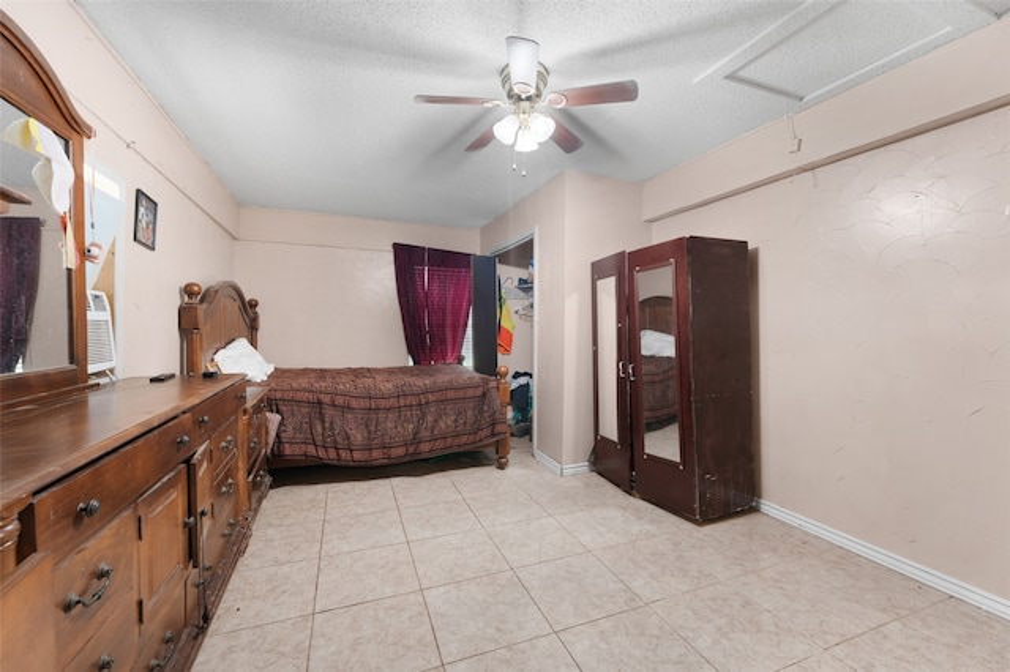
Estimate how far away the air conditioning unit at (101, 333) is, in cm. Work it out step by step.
Edges: (100, 291), (102, 373)
Real size ~ 35.7 cm
Apparent size = sqrt((102 - 100)**2 + (373 - 291)**2) = 82 px
Focal length ~ 400 px
Distance from the camera = focal length * real size / apparent size = 400 * 35.7 / 82 = 174.1 cm
